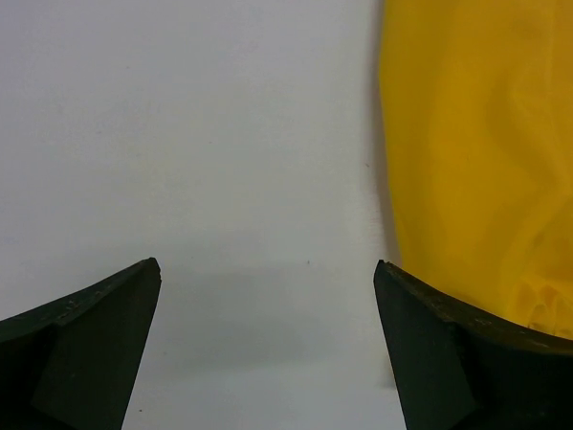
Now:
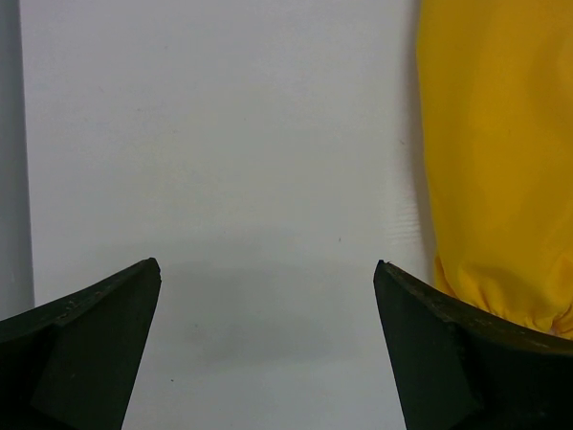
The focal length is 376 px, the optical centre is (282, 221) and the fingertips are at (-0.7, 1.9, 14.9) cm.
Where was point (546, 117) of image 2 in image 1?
[503, 145]
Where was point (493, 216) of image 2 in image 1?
[454, 241]
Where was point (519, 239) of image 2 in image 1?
[480, 263]
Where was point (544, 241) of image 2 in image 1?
[503, 265]
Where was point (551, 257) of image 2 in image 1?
[510, 279]
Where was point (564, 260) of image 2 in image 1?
[522, 282]
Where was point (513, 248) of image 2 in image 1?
[474, 271]
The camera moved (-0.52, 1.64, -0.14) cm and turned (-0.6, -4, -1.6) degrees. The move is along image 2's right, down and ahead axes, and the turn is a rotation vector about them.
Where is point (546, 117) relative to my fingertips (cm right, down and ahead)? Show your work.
Match in image 1: (503, 145)
Lens distortion: small
With the camera's turn undone = (503, 145) rotated by (0.6, 4, 1.6) degrees = (543, 144)
Shift in y = 144 − 117 = 27 px
Pixels from centre = 144 − 221 = -77 px
Depth = (focal length × move down − pixels from centre × move ahead) ÷ shift = (376 × 1.64 − (-77) × (-0.14)) ÷ 27 = (616.64 − 10.78) ÷ 27 = 605.86 ÷ 27 = 22.4 cm
Right of the camera ≈ 15.9 cm
Down from the camera ≈ -6.3 cm
From the fingertips = (right, down, depth) − fingertips = (15.9, -6.3, 22.4) − (-0.7, 1.9, 14.9) = (16.6, -8.2, 7.5) cm
Would the fingertips close on that exact spot? no
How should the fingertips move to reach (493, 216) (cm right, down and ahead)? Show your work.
Match in image 1: (454, 241)
Lens distortion: small
With the camera's turn undone = (454, 241) rotated by (0.6, 4, 1.6) degrees = (486, 243)
Shift in y = 243 − 216 = 27 px
Pixels from centre = 243 − 221 = 22 px
Depth = (focal length × move down − pixels from centre × move ahead) ÷ shift = (376 × 1.64 − 22 × (-0.14)) ÷ 27 = (616.64 − (-3.08)) ÷ 27 = 619.72 ÷ 27 = 23.0 cm
Right of the camera = (x − centre x) × depth ÷ focal length = (493 − 282) × 23.0 ÷ 376 = 12.9 cm
Down from the camera = (y − centre y) × depth ÷ focal length = (216 − 221) × 23.0 ÷ 376 = -0.3 cm
From the fingertips = (right, down, depth) − fingertips = (12.9, -0.3, 23.0) − (-0.7, 1.9, 14.9) = (13.6, -2.2, 8.1) cm
Would the fingertips close on that exact spot? no
